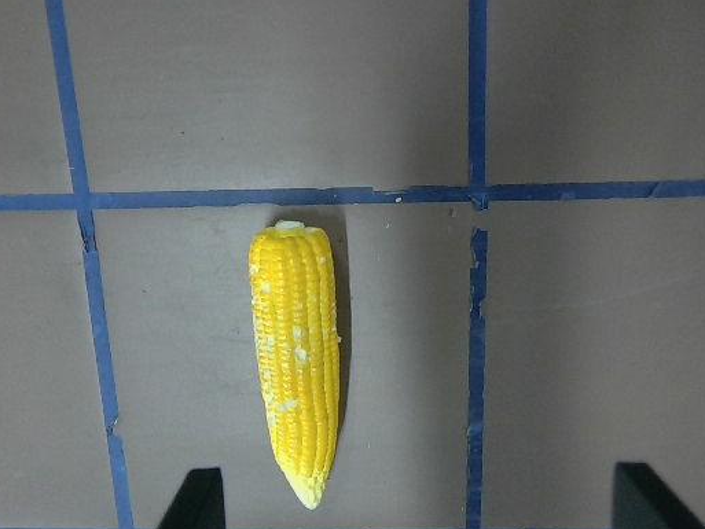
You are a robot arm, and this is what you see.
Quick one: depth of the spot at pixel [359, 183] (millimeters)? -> It's roughly 375 mm from the lens.
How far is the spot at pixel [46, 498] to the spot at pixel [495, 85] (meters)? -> I'd say 0.403 m.
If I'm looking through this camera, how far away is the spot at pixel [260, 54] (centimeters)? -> About 35.7 cm from the camera.
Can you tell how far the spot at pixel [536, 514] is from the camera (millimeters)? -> 433 mm.
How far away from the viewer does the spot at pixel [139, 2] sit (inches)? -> It's about 13.9 in away.
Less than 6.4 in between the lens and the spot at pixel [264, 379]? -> no
